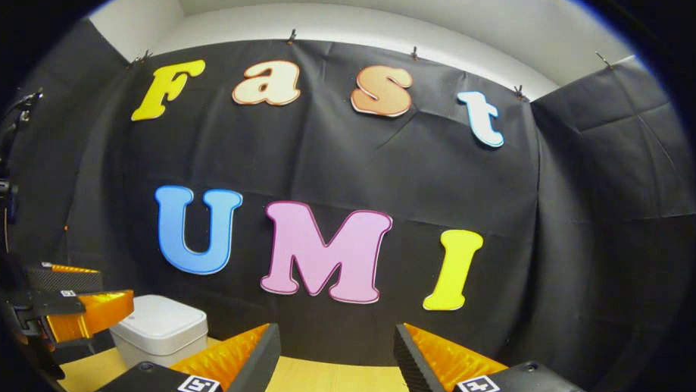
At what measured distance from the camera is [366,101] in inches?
30.26

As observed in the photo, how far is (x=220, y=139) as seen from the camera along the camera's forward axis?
27.28 inches

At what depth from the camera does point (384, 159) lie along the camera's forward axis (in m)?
0.723

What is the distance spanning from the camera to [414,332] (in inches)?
4.59

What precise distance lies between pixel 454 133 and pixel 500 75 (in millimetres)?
631

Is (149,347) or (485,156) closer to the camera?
(149,347)

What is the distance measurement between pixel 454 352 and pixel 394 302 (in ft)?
2.097

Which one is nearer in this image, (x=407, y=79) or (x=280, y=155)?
(x=280, y=155)

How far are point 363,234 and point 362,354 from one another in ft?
1.559

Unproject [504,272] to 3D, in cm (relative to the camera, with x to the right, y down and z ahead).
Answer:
(55.5, 28.0, 68.3)

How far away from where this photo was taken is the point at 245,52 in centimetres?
74.7

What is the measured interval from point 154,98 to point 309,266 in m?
0.993

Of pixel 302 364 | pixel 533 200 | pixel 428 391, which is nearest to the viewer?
pixel 428 391

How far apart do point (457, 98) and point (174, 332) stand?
1.142m

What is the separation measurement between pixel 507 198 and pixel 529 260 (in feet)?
0.938

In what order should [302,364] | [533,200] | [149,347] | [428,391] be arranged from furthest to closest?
[533,200]
[302,364]
[149,347]
[428,391]

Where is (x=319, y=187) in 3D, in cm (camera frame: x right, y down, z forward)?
(-8.0, -2.8, 69.3)

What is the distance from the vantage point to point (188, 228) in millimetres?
649

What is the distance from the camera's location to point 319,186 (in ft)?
2.276

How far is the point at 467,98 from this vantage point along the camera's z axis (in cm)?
79.4

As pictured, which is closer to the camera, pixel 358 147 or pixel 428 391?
pixel 428 391

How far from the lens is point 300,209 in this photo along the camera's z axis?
2.210ft

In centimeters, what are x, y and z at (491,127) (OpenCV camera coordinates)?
(54.9, -31.6, 77.9)
